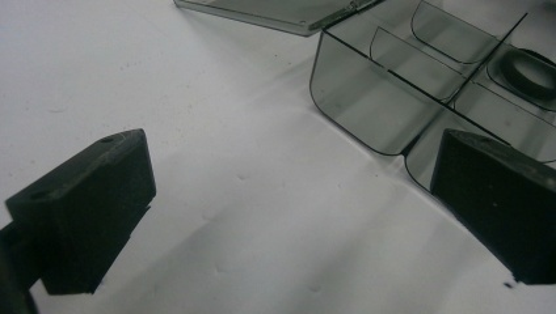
The depth of the spot at (387, 115) exceeds that of the spot at (377, 267) by 0.031 metres.
From the look of it, the spot at (190, 245) is 0.108 metres from the camera.
The spot at (387, 115) lies at a distance from the spot at (68, 113) of about 0.156 metres.
Seen from the camera, the spot at (302, 295) lies at a depth of 0.103 metres.
From the lens, the spot at (68, 113) is about 0.135 metres away.
Measured from the camera, the spot at (432, 257) is 0.119 metres away.
The picture puts the spot at (83, 232) at a depth of 0.052 metres.
In the real scene, the spot at (83, 232) and the spot at (432, 257) are separated by 0.124 metres, point to point.
